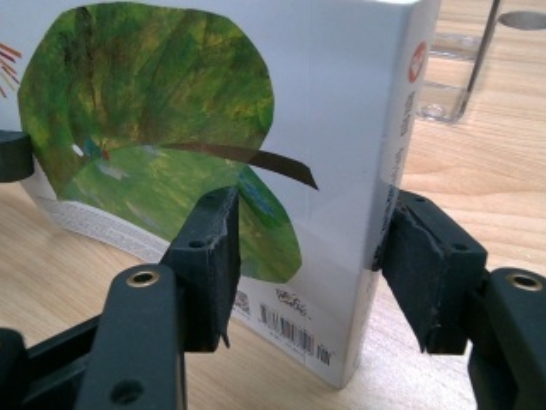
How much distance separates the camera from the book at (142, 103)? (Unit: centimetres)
9.7 centimetres.
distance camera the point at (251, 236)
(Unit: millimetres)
100 millimetres.
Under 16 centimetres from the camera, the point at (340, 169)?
Yep.
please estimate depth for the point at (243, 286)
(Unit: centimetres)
12.8 centimetres.
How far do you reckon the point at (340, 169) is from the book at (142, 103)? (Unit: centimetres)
5.6 centimetres.
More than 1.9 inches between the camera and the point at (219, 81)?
Yep.
